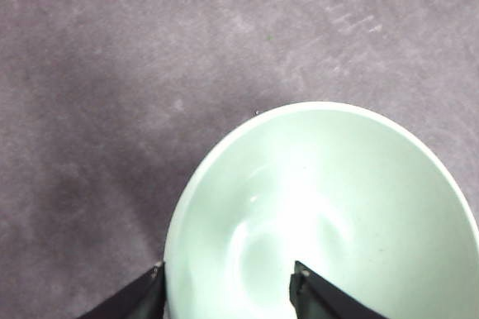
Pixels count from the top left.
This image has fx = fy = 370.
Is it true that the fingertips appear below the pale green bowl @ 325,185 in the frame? Yes
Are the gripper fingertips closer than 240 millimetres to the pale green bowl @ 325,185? Yes
